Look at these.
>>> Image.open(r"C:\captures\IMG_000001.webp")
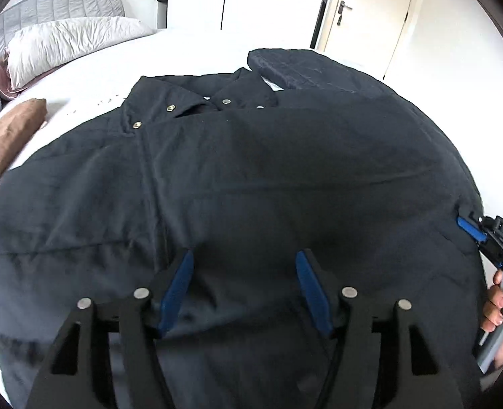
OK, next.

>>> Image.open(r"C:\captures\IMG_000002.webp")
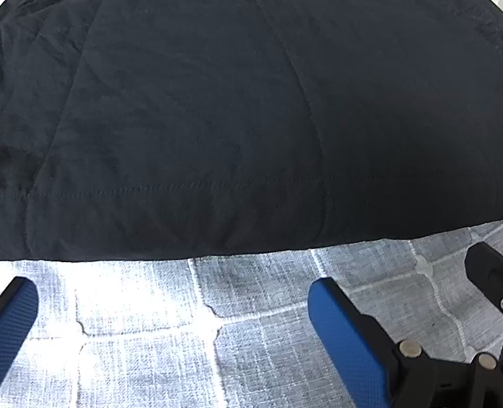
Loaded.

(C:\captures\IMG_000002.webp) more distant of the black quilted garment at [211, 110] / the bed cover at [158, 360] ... The black quilted garment
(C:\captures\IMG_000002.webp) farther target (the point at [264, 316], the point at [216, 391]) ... The point at [264, 316]
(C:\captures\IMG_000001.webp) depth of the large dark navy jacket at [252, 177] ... 6.7 inches
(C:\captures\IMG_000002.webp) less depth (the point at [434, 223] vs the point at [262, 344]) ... The point at [262, 344]
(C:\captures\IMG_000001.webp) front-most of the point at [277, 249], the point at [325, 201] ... The point at [277, 249]
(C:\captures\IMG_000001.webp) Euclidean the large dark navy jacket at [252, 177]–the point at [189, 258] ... 3.5 inches
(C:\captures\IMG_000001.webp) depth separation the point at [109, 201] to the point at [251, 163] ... 1.5 inches
